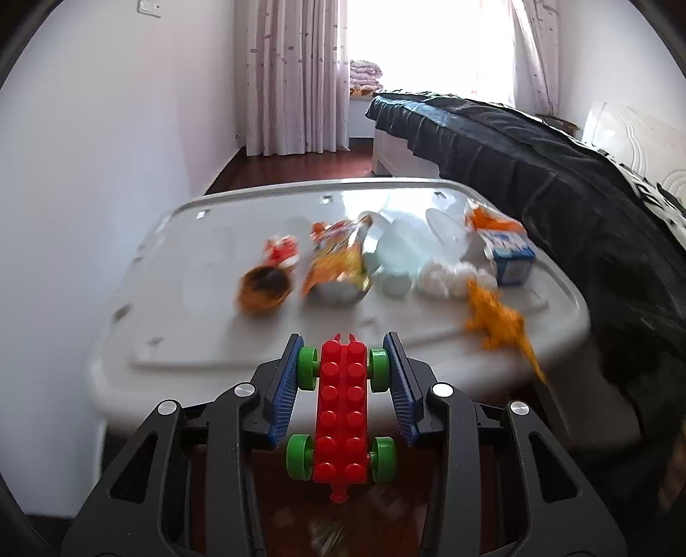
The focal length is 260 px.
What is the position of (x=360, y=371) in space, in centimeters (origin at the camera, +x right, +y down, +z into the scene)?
(0.6, 3.6, 9.8)

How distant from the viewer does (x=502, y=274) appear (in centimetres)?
27.6

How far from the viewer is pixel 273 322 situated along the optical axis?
0.818ft

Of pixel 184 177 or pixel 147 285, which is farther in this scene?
pixel 184 177

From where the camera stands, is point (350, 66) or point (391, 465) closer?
point (391, 465)

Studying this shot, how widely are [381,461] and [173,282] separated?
0.317m

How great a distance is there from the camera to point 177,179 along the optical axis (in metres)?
0.844

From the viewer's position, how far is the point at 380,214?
1.378 feet

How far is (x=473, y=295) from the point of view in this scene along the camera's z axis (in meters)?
0.241

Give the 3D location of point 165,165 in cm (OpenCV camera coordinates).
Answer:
(-66.1, -41.9, 73.7)

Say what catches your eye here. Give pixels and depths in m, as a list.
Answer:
- dark blanket [558, 171]: 0.324 m
- white counter [197, 326]: 0.239 m
- red wrapper [281, 252]: 0.296 m
- pale blue bowl [403, 252]: 0.281 m
- orange snack bag [339, 265]: 0.256 m
- red block car [343, 411]: 0.089 m

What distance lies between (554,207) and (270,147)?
197.8 cm

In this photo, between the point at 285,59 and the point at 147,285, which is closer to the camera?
the point at 147,285

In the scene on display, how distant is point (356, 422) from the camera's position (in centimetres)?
8.4

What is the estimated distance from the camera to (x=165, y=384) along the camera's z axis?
0.608 ft

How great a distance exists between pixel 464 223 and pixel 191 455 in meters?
0.462

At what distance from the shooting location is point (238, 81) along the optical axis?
1.424 m

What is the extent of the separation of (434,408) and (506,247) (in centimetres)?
27.3
